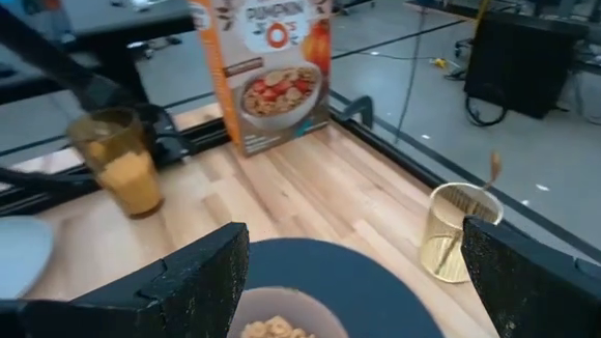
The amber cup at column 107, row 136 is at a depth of 17 in.
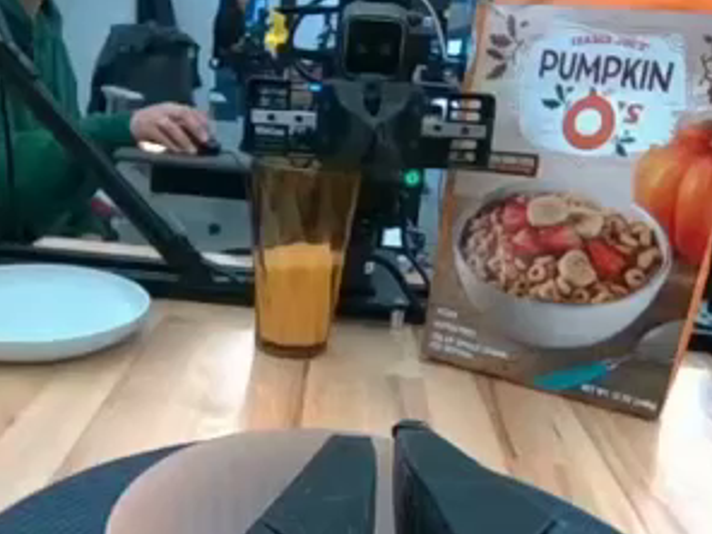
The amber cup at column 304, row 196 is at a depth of 24 in.
